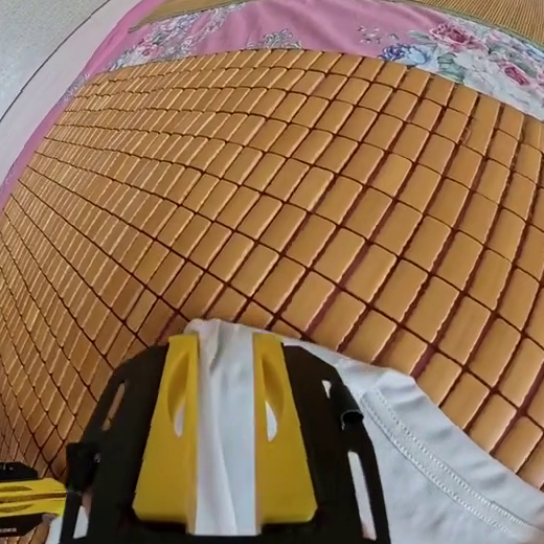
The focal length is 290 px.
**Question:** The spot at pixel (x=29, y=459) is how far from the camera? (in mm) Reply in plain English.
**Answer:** The distance from the camera to the spot at pixel (x=29, y=459) comes out to 246 mm.

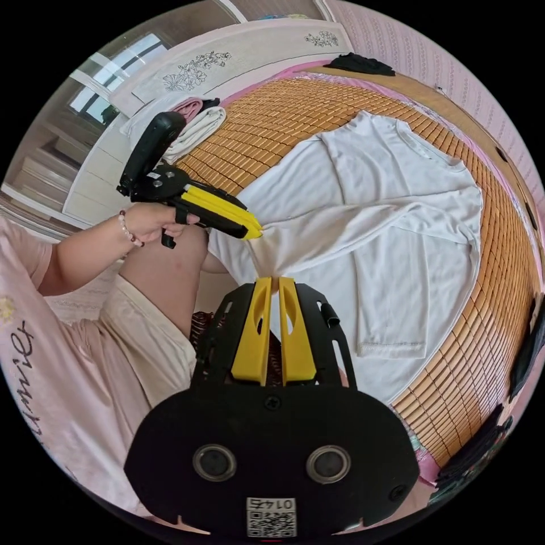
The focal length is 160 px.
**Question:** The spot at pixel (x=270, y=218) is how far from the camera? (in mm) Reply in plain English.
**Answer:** The distance from the camera to the spot at pixel (x=270, y=218) comes out to 242 mm.

